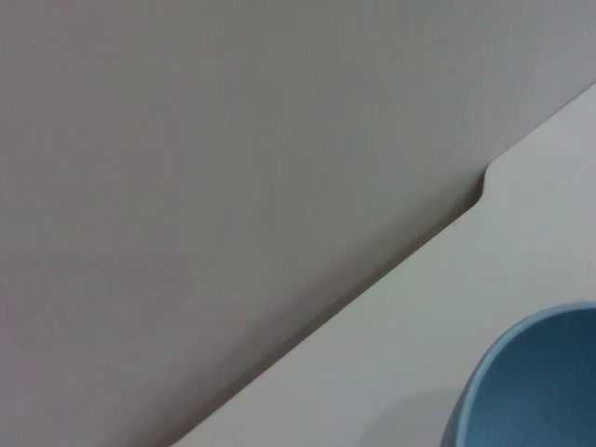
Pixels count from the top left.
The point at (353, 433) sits 0.340 m from the camera.
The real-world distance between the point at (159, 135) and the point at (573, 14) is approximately 0.391 m.
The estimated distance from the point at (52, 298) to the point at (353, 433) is 0.188 m.
